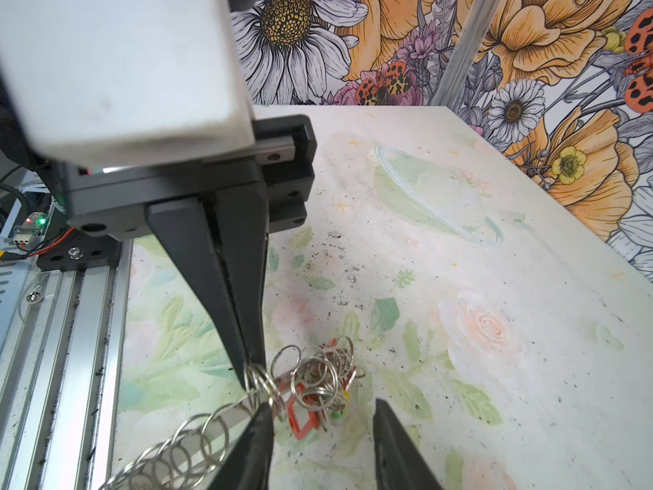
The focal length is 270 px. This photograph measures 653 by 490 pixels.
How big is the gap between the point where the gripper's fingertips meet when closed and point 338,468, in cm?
16.7

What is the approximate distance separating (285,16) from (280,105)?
154mm

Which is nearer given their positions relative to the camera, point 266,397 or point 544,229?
point 266,397

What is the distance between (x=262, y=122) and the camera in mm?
124

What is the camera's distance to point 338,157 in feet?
1.671

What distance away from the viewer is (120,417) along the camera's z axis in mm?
213

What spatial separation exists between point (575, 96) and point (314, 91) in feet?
1.690

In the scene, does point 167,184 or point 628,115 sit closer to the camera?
point 167,184

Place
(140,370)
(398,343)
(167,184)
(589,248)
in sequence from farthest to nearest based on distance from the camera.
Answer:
(589,248), (398,343), (140,370), (167,184)

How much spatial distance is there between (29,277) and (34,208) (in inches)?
4.12

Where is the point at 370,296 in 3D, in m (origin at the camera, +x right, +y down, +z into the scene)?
(0.052, 0.059, 0.325)

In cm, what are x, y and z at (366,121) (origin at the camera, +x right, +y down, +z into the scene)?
(8.7, -25.3, 62.1)

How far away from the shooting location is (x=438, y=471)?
0.223 m

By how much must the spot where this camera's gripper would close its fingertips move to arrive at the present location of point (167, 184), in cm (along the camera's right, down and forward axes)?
(-6.0, -7.7, 1.5)

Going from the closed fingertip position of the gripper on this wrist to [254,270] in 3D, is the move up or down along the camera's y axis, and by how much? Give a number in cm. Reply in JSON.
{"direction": "up", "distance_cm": 4.5}

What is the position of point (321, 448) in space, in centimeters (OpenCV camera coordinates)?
(-0.4, 15.9, 22.0)

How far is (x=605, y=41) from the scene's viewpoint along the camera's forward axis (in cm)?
48.6

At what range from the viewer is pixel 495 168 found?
0.583 metres

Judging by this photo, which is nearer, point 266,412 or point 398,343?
point 266,412

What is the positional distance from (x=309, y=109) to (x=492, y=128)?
450mm

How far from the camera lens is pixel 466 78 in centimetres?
74.1

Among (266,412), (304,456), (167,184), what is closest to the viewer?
(266,412)

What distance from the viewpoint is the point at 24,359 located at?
0.228 m

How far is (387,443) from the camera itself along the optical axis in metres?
0.068

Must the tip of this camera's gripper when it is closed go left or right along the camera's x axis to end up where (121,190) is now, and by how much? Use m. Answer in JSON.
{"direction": "left", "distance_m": 0.075}

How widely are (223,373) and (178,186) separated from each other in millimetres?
195

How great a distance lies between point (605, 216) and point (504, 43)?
41.1 centimetres
